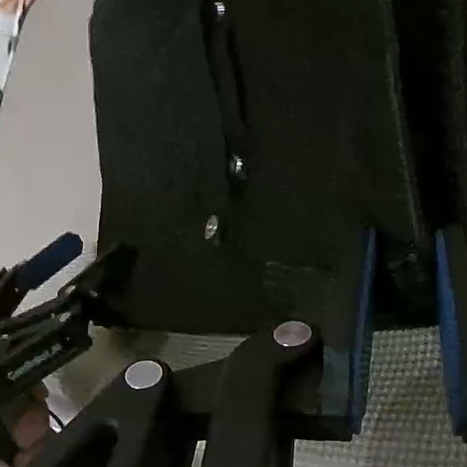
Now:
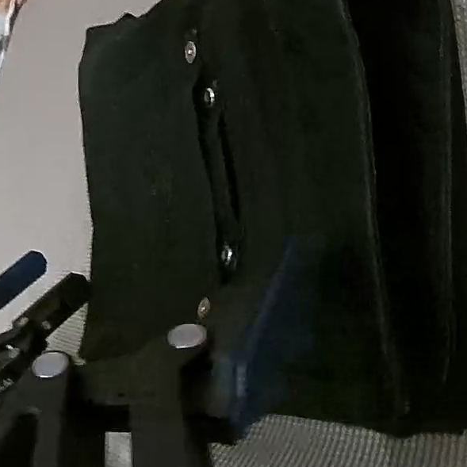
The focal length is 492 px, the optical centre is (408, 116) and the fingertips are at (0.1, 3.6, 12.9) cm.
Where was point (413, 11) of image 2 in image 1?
out of view
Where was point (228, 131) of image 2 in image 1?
[238, 45]
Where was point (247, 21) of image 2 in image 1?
out of view
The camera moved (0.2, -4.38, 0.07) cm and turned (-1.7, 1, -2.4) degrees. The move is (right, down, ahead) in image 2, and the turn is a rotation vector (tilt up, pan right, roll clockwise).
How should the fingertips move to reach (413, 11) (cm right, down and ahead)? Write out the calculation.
Same point in image 1: out of view, so can't triangulate
Estimated depth ~ 16.9 cm
Right of the camera = (x - centre x) * depth / focal length = (413 - 408) * 16.9 / 492 = 0.2 cm
Down from the camera = (y - centre y) * depth / focal length = (11 - 116) * 16.9 / 492 = -3.6 cm
From the fingertips = (right, down, depth) - fingertips = (0.2, -3.6, 16.9) - (0.1, 3.6, 12.9) = (0.1, -7.2, 4.0) cm
Would the fingertips close on that exact spot? no
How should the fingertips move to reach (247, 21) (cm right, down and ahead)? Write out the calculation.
Same point in image 1: out of view, so can't triangulate
Estimated depth ~ 17.1 cm
Right of the camera ~ -5.9 cm
Down from the camera ~ -3.5 cm
From the fingertips = (right, down, depth) - fingertips = (-5.9, -3.5, 17.1) - (0.1, 3.6, 12.9) = (-6.0, -7.1, 4.2) cm
Would the fingertips close on that exact spot? no
